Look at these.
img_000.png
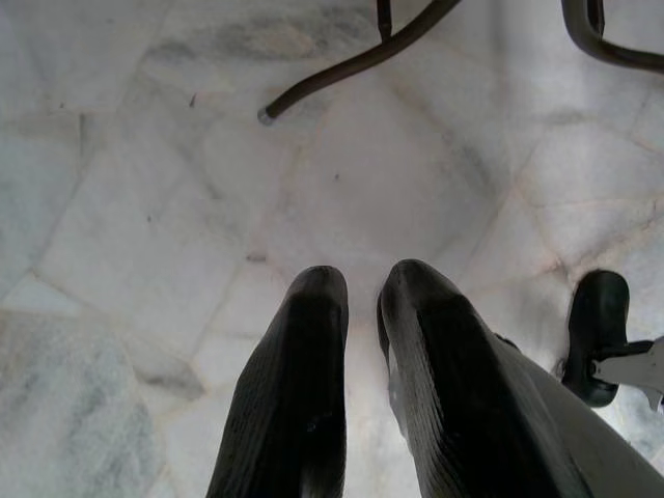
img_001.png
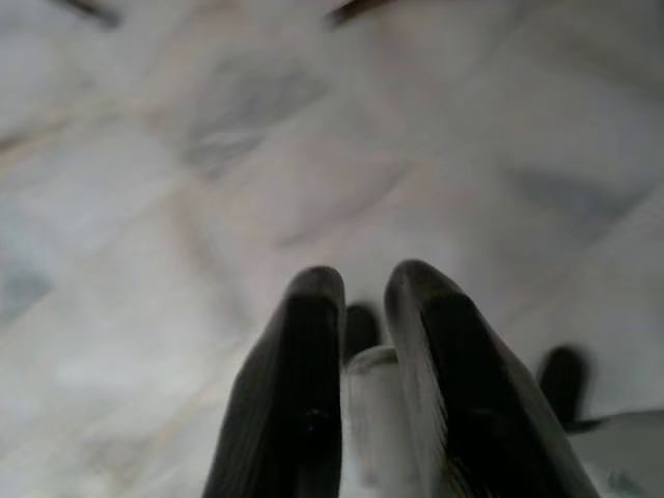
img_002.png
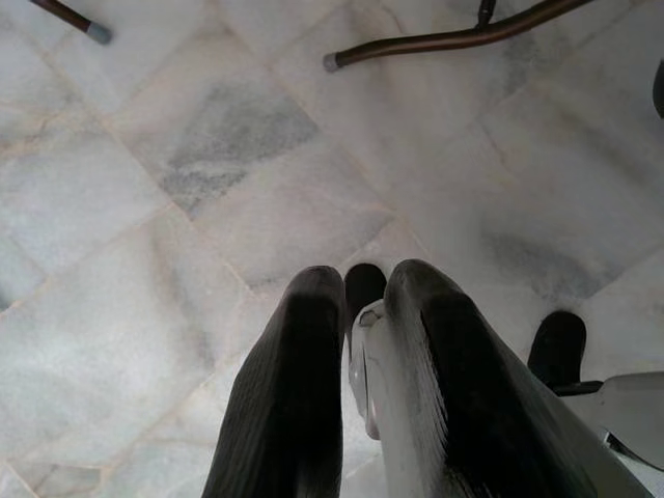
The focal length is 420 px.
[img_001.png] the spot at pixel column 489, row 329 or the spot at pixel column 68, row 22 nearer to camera spot at pixel column 489, row 329
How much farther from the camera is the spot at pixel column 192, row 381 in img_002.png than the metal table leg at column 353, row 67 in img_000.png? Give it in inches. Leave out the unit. 4.6
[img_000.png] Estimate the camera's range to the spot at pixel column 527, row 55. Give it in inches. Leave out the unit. 24.7
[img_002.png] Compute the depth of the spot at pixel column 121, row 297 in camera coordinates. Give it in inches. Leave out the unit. 25.8
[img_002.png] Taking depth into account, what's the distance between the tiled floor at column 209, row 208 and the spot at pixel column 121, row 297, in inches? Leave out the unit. 7.6
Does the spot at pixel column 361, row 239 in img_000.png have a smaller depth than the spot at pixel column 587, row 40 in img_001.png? Yes
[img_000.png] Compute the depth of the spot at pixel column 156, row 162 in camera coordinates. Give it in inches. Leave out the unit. 26.6
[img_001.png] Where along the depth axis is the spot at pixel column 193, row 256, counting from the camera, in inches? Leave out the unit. 26.5
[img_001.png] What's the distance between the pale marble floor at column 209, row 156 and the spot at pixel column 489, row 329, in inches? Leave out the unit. 27.5
